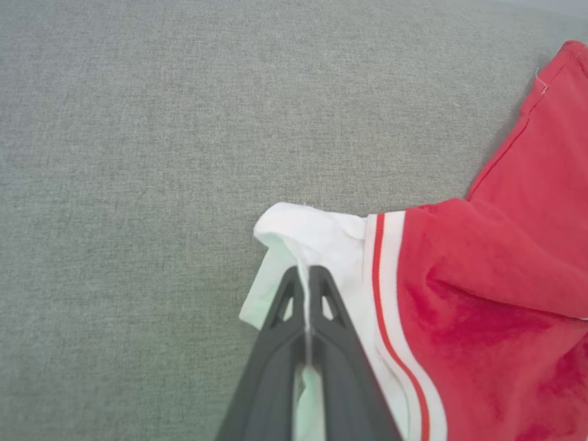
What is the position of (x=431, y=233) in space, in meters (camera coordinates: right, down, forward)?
(0.069, 0.007, 0.164)

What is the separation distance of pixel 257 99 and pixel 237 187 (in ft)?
0.216

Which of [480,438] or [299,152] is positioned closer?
[480,438]

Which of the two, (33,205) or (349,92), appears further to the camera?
(349,92)

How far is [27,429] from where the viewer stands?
0.460 ft

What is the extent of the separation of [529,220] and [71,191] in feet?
0.840

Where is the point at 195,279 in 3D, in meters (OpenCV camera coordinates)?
(-0.048, 0.029, 0.167)

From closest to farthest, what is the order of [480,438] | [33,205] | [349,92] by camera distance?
1. [480,438]
2. [33,205]
3. [349,92]

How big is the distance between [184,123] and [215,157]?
31 mm

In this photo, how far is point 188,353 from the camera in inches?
6.09

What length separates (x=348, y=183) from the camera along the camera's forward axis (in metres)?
0.192

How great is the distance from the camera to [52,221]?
0.173m

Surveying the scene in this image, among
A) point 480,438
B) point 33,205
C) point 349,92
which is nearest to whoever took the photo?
point 480,438

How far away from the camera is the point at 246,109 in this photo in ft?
0.693

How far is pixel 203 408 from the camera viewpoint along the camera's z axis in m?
0.148

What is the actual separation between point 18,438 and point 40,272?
7.1 centimetres

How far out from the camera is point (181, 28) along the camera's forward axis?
0.247 m

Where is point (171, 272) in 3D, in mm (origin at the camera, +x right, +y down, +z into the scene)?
(-60, 25, 168)

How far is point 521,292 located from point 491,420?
6.0cm

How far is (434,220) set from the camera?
165mm

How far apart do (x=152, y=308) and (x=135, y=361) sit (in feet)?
0.077

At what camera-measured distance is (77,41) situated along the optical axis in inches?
9.22
